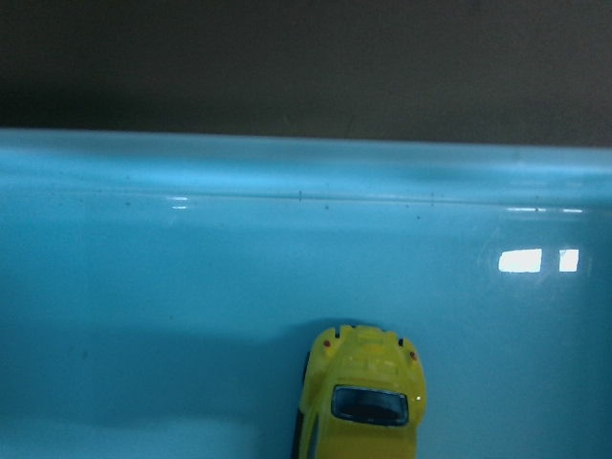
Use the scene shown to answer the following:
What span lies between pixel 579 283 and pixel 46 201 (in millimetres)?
229

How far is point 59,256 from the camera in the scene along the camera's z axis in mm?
187

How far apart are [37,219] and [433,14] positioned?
0.611 ft

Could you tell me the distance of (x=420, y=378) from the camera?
0.168 meters

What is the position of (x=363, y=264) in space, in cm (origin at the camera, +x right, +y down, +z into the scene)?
(2.4, 1.5, 18.7)

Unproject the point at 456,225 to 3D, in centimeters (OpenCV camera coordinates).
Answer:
(6.3, -0.1, 18.6)

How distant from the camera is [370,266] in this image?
0.187 metres

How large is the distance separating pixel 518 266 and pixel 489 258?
0.013m

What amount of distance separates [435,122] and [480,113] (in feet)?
0.063

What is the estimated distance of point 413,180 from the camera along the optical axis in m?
0.185

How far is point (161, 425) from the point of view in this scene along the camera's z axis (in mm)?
191

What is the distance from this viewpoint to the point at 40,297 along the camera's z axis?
0.617 feet

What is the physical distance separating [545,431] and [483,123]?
135 millimetres

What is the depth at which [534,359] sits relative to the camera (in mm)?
190

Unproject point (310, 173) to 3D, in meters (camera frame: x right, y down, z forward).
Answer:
(0.001, -0.023, 0.185)

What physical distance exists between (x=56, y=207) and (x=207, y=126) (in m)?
0.072

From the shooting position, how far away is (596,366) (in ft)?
0.623

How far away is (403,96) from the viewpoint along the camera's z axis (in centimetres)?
18.4
